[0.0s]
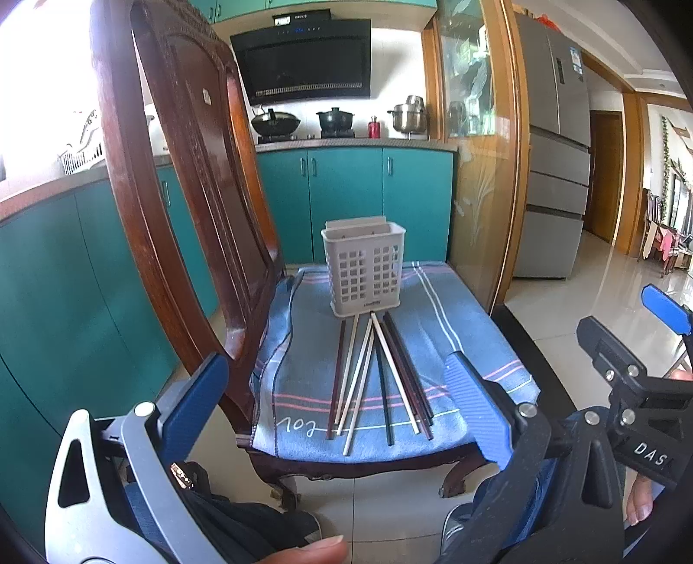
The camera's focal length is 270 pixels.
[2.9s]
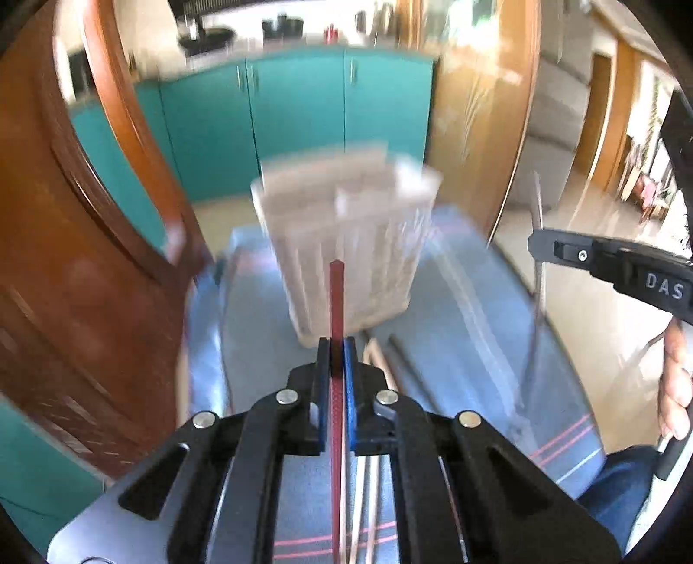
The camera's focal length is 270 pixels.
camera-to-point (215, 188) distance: 1.229 metres
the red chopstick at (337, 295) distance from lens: 0.142 metres
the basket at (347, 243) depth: 0.234 metres
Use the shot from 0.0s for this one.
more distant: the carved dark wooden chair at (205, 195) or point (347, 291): Point (347, 291)
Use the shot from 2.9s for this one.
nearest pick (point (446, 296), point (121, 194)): Point (446, 296)
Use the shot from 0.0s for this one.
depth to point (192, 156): 0.254 metres
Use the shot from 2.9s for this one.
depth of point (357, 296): 0.290 metres
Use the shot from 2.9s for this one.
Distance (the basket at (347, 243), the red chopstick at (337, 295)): 0.101 metres
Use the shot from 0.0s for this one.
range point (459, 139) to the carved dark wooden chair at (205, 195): 1.563 metres
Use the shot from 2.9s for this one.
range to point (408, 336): 0.288 metres
